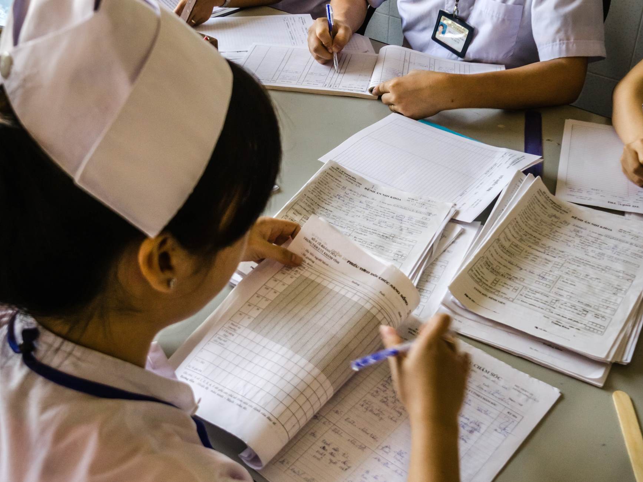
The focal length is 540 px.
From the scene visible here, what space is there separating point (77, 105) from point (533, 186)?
0.79 m

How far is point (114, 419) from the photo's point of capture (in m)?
0.49

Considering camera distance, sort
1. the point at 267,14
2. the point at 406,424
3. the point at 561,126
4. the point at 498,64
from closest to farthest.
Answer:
the point at 406,424 < the point at 561,126 < the point at 498,64 < the point at 267,14

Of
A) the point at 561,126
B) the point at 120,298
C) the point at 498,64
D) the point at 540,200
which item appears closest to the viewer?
the point at 120,298

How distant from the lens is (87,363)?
53 centimetres

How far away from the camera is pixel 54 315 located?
0.53 m

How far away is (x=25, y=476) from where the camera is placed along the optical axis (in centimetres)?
46

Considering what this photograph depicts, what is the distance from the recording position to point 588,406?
0.67m

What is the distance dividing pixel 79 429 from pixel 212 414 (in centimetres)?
20

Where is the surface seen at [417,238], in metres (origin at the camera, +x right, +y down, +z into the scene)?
(0.16, 0.00, 0.91)

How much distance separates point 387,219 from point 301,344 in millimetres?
334

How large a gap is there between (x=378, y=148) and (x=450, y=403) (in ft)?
2.13

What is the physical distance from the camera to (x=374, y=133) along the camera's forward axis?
1.18 metres

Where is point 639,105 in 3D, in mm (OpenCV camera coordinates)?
(680, -289, 1162)

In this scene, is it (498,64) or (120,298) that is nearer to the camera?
(120,298)

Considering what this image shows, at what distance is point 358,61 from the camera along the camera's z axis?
4.72 feet

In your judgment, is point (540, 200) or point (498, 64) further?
point (498, 64)

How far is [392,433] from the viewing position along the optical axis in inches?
25.5

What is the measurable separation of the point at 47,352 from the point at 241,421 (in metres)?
0.23

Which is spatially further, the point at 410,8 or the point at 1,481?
the point at 410,8

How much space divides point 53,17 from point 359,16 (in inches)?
52.3

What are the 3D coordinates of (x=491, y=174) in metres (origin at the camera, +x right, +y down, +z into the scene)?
(0.33, -0.13, 1.04)

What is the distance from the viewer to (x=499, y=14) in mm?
1414
